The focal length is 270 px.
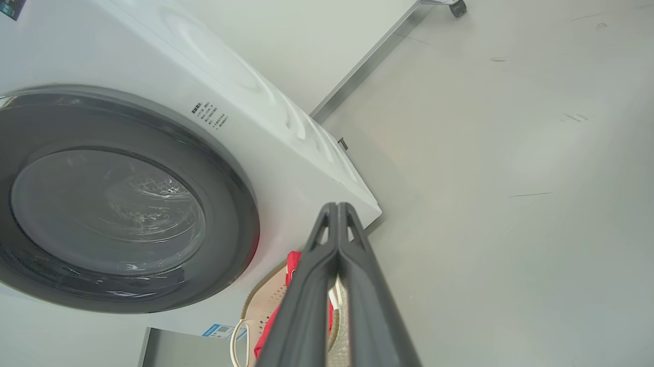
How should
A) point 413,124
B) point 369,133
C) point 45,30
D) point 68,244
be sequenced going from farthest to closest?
point 369,133 → point 413,124 → point 68,244 → point 45,30

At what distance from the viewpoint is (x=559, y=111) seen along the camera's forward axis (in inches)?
18.66

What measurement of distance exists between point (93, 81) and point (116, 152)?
9.5cm

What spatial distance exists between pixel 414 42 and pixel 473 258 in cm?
80.4

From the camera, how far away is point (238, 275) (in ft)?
1.733

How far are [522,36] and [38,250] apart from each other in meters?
1.081

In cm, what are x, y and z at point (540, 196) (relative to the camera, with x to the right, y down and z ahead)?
(34.6, 2.1, 42.6)

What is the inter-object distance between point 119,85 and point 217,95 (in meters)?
0.117

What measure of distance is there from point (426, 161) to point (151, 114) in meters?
0.548

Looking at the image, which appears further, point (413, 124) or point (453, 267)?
point (413, 124)

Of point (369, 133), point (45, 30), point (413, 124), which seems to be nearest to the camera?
point (45, 30)

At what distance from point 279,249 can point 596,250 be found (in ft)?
1.702

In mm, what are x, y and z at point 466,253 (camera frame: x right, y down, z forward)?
(242, 123, 461)

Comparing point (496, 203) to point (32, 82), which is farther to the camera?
point (496, 203)

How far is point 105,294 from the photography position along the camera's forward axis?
1.615 ft

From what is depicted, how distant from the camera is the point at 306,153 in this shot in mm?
473

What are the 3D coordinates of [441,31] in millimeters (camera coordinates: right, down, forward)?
(369, -493, 860)

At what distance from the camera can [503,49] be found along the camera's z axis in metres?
0.642

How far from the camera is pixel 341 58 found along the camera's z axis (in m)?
0.978

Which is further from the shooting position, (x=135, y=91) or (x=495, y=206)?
(x=495, y=206)

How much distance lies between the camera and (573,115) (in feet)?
1.486

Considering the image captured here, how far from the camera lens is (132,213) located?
1.570 ft

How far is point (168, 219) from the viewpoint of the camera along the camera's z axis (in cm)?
50.0
